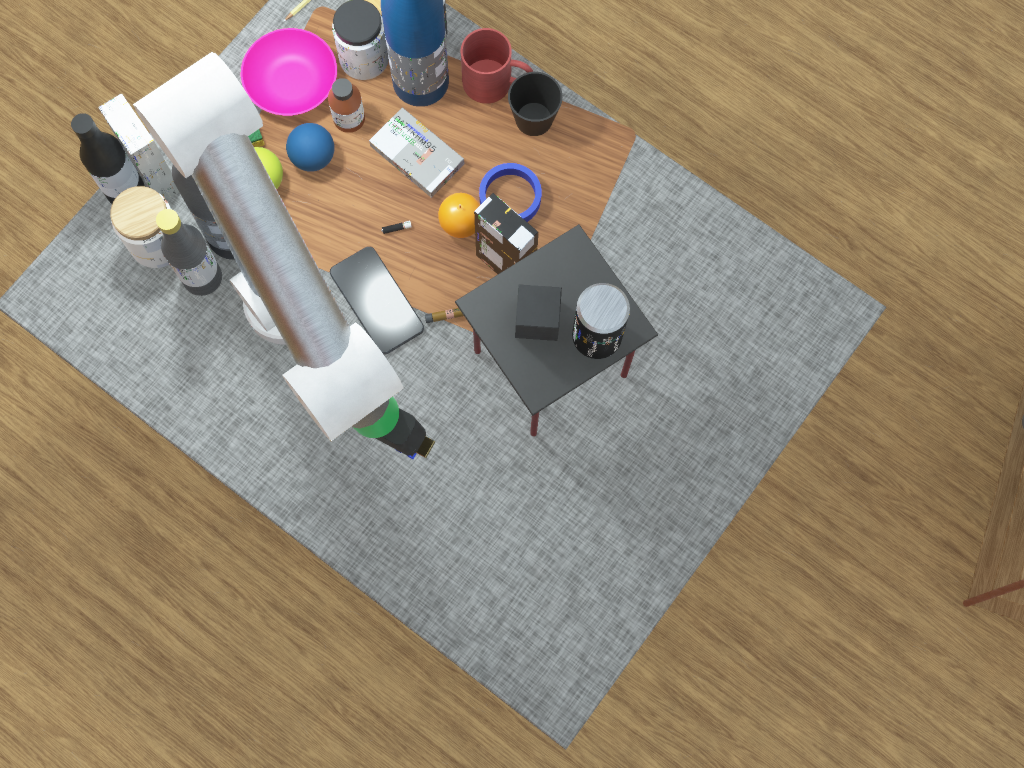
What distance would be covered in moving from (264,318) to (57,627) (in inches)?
37.52

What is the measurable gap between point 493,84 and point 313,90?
0.285 meters

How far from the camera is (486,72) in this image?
2.107m

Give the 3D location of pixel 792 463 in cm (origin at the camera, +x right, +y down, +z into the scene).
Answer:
(53.2, 15.1, 269.1)

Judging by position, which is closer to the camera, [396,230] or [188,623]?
[396,230]

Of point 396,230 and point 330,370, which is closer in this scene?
point 330,370

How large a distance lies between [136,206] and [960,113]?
171.0 centimetres

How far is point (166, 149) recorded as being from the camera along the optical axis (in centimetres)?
145.5

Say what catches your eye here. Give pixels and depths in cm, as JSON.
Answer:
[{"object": "cup", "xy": [534, 102], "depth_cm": 219.5}, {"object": "can", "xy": [600, 320], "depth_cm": 175.1}]

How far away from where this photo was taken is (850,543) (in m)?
2.652

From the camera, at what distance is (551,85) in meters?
2.140

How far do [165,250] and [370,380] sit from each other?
593mm

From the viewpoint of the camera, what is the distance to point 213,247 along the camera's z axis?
2102 mm

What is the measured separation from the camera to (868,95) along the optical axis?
289.2 centimetres

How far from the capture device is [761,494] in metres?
2.675

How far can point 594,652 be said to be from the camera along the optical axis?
1.984m

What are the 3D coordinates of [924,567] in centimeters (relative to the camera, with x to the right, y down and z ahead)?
(76.8, 34.2, 264.2)
